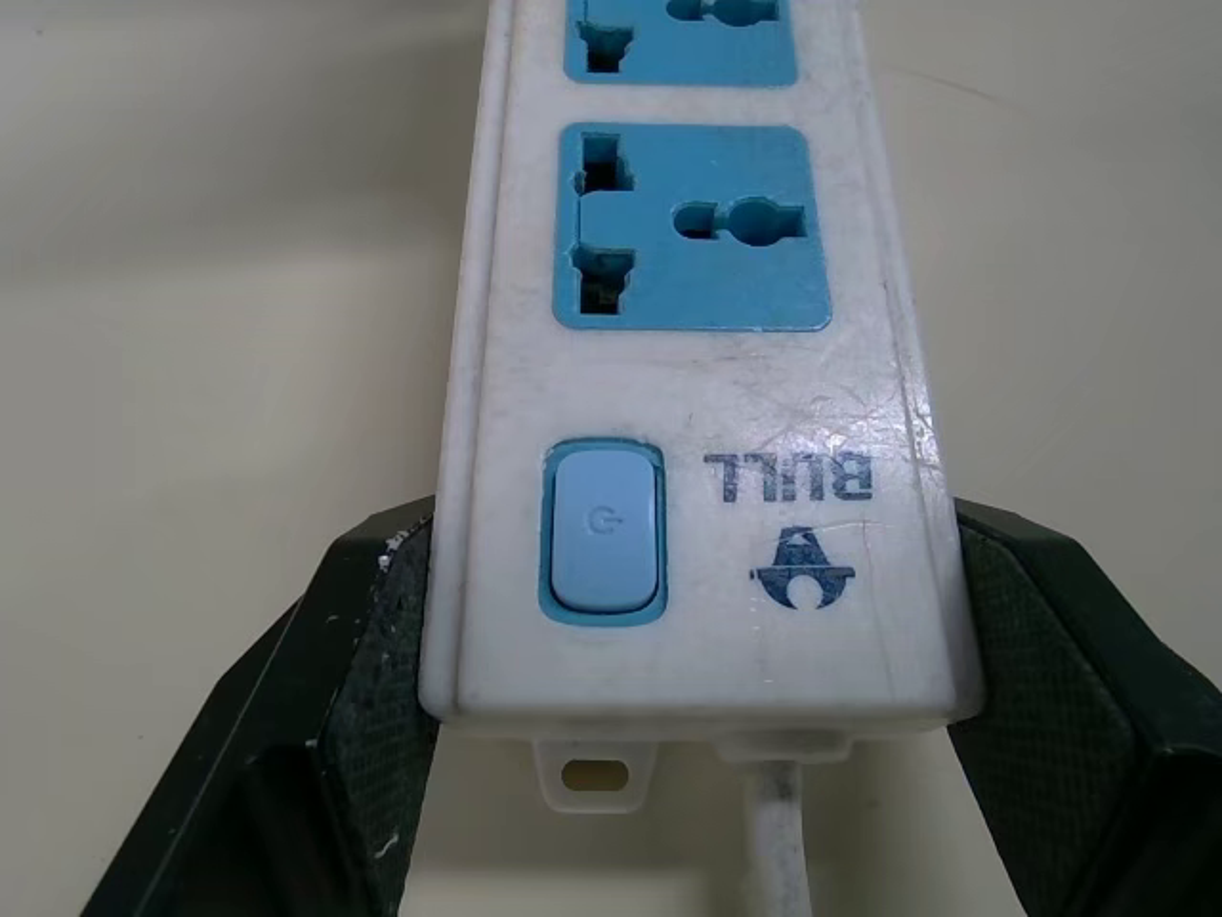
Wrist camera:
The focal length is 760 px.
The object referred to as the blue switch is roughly 2.0 centimetres long.
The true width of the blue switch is 1.1 centimetres.
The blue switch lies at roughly 7.6 centimetres from the camera.
